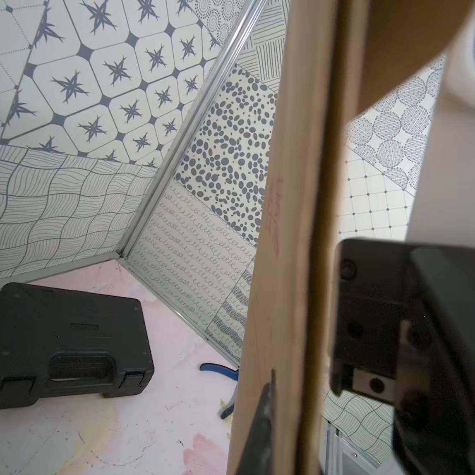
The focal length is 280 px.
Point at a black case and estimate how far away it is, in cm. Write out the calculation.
Pixel: (68, 342)
Edge pixels: (51, 288), (63, 395)
Size in the image = sqrt((63 - 51)^2 + (395 - 288)^2) = 108 px
Physical size: about 18.3 cm
Distance from the camera = focal length * physical size / size in the image = 280 * 18.3 / 108 = 47.4 cm
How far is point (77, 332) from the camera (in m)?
0.47
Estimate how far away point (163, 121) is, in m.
0.69
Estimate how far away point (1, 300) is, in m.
0.45
